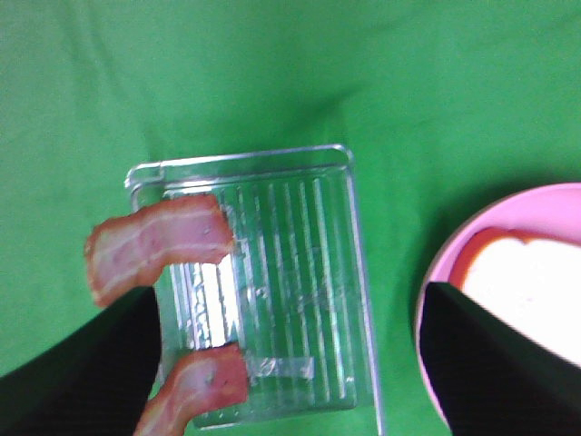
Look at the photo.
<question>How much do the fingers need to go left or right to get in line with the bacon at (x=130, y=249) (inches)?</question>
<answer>Left 3.3 inches.</answer>
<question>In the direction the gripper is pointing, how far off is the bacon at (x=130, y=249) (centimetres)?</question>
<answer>11.7 centimetres.</answer>
